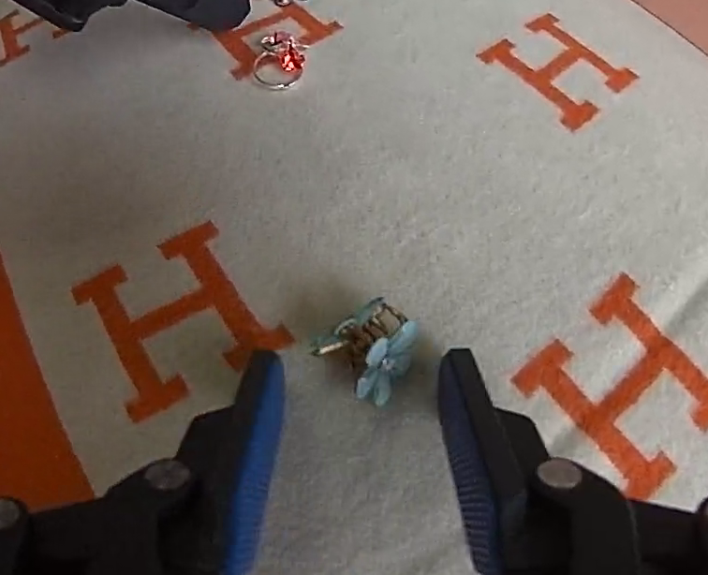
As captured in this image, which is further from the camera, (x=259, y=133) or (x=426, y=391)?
(x=259, y=133)

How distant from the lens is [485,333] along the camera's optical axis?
0.137 meters

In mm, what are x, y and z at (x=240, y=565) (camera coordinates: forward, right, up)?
(74, -16, -40)

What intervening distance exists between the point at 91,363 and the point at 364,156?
0.096 m

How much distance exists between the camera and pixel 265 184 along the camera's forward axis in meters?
0.161

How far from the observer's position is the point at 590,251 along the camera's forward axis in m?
0.145

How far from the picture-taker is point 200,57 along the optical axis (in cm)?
18.9

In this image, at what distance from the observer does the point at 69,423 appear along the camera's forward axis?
0.129 m

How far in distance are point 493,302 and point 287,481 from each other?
66 millimetres

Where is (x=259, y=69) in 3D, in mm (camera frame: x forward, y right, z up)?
(184, -32, 74)

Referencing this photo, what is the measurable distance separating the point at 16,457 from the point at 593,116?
0.197 metres

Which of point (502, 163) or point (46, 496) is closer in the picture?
point (46, 496)

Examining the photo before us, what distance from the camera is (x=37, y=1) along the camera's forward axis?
0.375 ft

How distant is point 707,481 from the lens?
114mm

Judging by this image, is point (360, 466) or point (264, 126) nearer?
point (360, 466)

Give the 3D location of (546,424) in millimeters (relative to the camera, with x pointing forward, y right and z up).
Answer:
(125, 44, -33)

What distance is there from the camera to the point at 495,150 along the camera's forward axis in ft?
0.533

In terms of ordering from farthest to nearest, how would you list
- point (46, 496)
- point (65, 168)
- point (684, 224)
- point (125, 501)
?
point (65, 168)
point (684, 224)
point (46, 496)
point (125, 501)

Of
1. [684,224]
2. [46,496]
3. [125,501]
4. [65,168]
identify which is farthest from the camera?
[65,168]

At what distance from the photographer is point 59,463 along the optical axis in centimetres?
12.5

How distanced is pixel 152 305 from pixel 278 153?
0.059 metres

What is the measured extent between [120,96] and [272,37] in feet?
0.194

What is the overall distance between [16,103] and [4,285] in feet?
0.274
